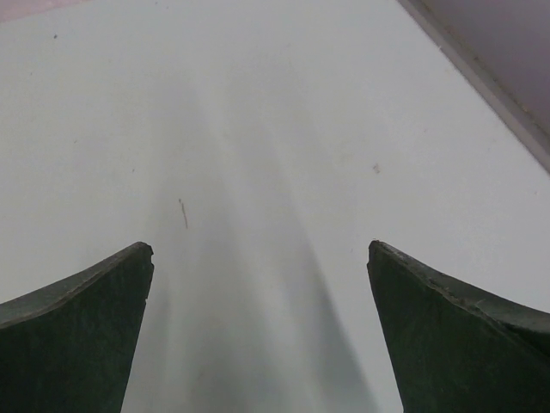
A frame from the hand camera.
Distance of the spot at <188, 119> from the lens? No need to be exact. 31 centimetres or so.
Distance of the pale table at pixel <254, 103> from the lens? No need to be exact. 31 centimetres or so.
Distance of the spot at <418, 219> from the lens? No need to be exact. 25 centimetres or so.
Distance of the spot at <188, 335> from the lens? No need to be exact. 22 centimetres or so.
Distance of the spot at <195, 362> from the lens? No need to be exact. 21 centimetres or so.
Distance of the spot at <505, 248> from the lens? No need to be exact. 23 centimetres or so.
